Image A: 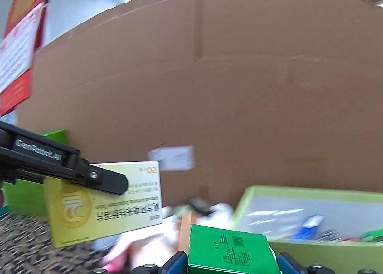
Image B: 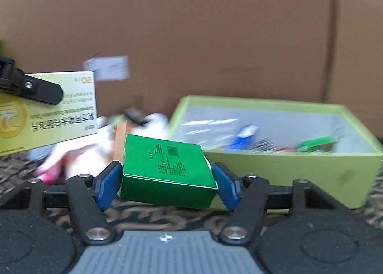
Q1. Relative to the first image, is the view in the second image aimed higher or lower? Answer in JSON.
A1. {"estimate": "lower"}

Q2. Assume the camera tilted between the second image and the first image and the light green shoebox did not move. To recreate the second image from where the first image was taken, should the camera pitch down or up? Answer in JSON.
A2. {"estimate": "down"}

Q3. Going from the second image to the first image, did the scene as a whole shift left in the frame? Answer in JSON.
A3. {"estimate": "no"}

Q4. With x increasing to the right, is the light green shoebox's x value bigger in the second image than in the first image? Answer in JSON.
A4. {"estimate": "no"}

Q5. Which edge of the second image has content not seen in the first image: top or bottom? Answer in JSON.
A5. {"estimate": "bottom"}

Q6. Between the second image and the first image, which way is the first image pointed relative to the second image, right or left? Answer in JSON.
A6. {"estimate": "left"}

